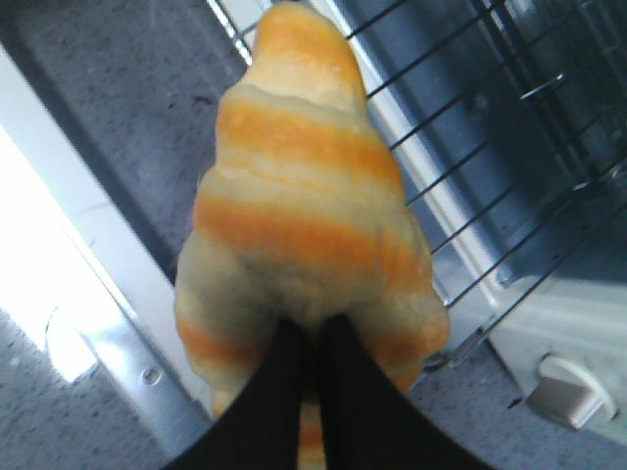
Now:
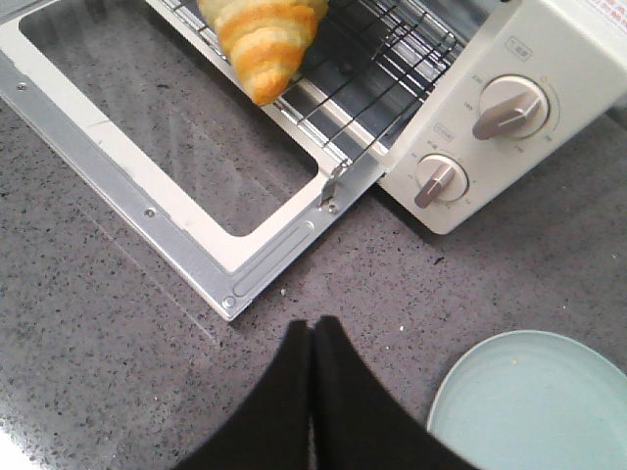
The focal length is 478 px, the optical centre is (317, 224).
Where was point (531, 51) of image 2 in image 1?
out of view
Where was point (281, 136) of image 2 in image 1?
hidden
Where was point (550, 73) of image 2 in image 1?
out of view
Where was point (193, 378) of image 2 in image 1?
out of view
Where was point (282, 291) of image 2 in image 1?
hidden
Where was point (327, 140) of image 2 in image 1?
hidden
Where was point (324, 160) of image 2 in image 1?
hidden
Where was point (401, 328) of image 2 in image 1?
out of view
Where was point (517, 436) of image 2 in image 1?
out of view
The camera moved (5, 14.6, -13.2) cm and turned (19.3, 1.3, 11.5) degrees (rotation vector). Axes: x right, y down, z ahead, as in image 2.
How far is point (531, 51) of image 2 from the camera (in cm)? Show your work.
Same point in image 1: out of view, so can't triangulate
Estimated depth ≈ 24.2 cm
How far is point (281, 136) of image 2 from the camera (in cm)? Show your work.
Same point in image 1: hidden, so can't triangulate
Estimated depth ≈ 39.4 cm
